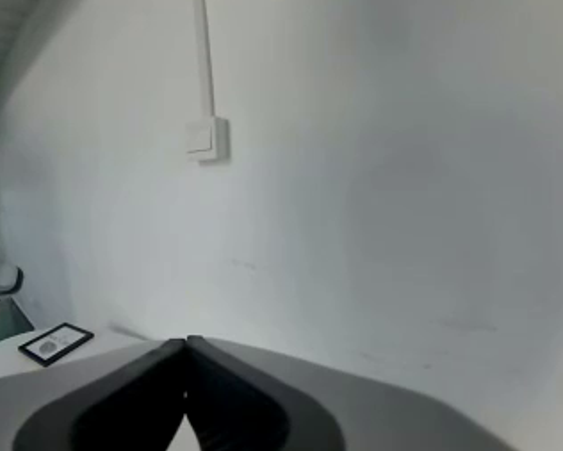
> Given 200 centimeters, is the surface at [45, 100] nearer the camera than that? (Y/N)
Y
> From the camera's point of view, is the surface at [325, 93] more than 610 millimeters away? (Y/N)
N
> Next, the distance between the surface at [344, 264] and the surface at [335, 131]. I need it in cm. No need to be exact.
about 22 centimeters
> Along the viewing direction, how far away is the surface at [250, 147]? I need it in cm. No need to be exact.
about 52 centimeters
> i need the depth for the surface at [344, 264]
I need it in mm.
about 479 millimeters
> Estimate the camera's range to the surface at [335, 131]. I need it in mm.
about 448 millimeters
